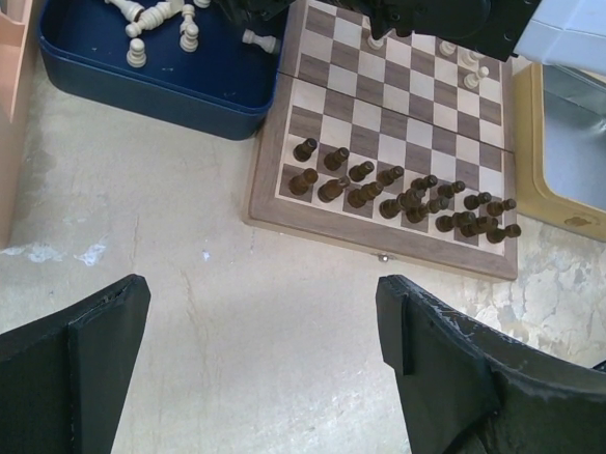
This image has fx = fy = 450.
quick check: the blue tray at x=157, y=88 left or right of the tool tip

Left.

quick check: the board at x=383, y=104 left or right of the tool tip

Right.

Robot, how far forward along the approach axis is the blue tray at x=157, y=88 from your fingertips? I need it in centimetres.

Approximately 22.0 centimetres.

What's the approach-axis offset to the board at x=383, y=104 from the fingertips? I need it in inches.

Approximately 11.9 inches.

